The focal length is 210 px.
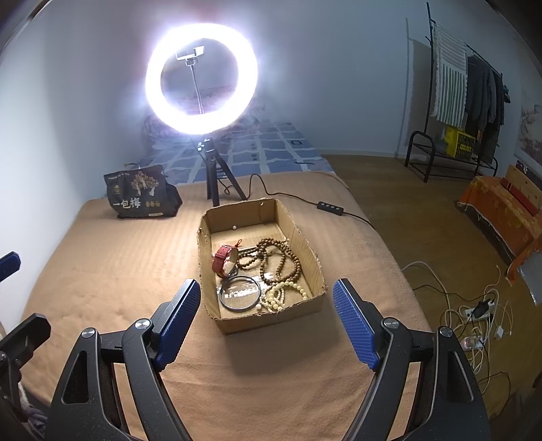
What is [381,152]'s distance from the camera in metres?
1.765

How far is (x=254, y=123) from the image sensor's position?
1.132m

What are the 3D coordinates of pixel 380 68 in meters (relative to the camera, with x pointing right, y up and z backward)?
(0.995, 1.372, -1.228)

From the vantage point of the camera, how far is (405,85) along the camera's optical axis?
1.300 m

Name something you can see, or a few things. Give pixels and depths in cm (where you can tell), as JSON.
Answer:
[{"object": "ribbed tan blanket", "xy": [111, 271], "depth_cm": 37.4}, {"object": "cream bead bracelet", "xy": [276, 297]}, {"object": "red-strapped wristwatch", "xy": [224, 259], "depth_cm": 33.1}, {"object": "lit ring light", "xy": [202, 78]}, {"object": "glossy black snack bag", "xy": [140, 193], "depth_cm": 50.2}, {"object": "shallow corrugated cardboard box", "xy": [307, 250], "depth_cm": 34.4}]

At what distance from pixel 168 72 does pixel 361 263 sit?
22.78 inches

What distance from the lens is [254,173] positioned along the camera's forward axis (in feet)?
2.442

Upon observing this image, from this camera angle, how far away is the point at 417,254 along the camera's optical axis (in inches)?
31.49

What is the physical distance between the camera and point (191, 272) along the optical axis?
0.379 m

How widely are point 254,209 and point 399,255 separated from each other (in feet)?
2.440

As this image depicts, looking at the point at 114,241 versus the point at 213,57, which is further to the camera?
the point at 213,57

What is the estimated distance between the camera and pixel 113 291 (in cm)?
33.1

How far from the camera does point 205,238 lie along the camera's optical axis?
405 millimetres

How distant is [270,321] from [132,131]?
4.064 ft

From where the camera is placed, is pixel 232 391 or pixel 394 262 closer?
pixel 232 391

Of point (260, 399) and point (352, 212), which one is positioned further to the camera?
point (352, 212)

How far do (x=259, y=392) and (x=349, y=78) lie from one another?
195.6 cm

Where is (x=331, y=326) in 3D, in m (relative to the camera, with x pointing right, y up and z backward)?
(0.098, -0.154, -0.283)
